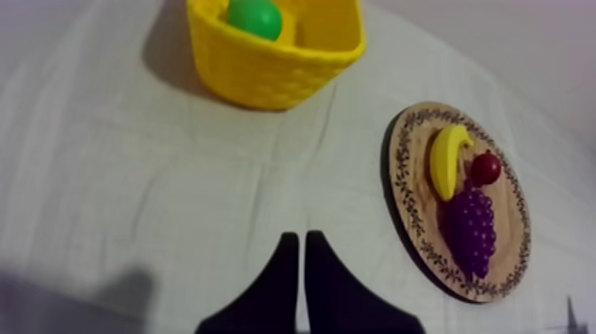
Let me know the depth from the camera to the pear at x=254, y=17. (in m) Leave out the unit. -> 0.383
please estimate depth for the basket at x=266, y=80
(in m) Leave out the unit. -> 0.333
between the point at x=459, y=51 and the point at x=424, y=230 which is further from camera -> point at x=459, y=51
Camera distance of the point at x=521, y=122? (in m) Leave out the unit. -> 0.700
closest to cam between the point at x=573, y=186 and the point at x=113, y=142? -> point at x=113, y=142
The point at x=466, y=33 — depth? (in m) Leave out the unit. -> 0.642
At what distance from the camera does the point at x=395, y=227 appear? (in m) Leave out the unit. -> 0.401
